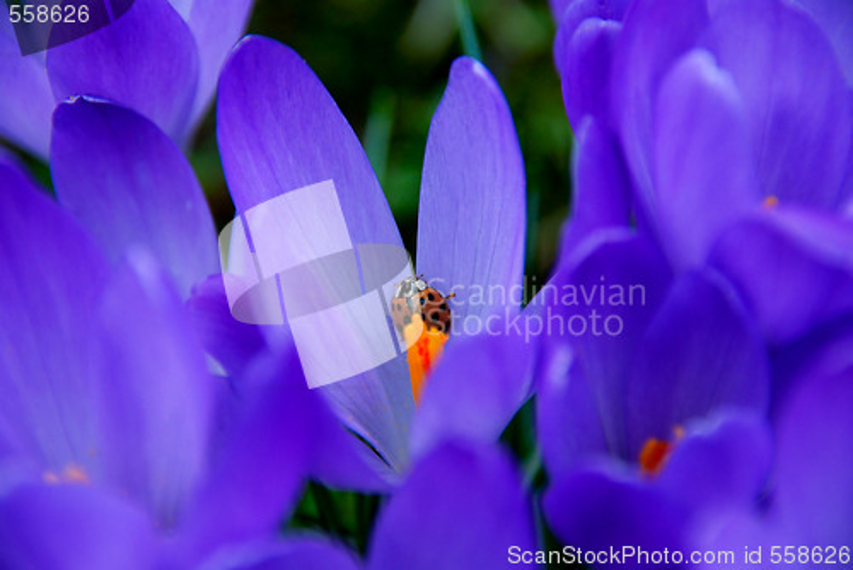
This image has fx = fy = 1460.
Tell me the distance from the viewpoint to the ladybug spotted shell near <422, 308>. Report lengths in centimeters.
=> Around 13.8 centimeters
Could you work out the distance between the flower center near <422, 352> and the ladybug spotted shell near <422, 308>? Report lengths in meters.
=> Around 0.005 meters
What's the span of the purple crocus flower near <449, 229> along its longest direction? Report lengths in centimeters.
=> Around 4.2 centimeters
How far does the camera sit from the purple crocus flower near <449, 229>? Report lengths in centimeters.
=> Around 14.1 centimeters
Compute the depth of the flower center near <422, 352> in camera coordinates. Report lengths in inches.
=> Around 5.5 inches
